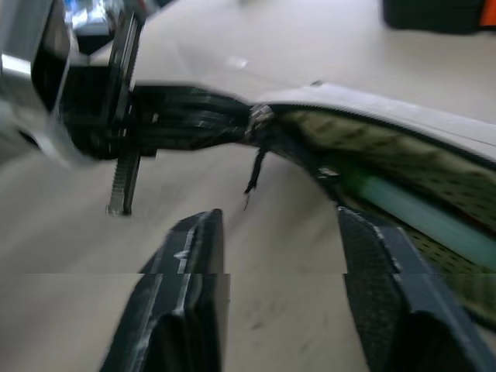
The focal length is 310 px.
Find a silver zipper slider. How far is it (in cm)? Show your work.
Location: (262, 114)
Edges: (246, 128), (268, 106)
Apparent size = sqrt((268 - 246)**2 + (128 - 106)**2) = 31 px
True size ~ 1.6 cm
Distance from the camera = focal length * true size / apparent size = 310 * 1.6 / 31 = 16.0 cm
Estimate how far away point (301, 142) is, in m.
0.163
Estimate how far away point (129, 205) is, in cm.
18.7
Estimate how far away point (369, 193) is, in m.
0.157
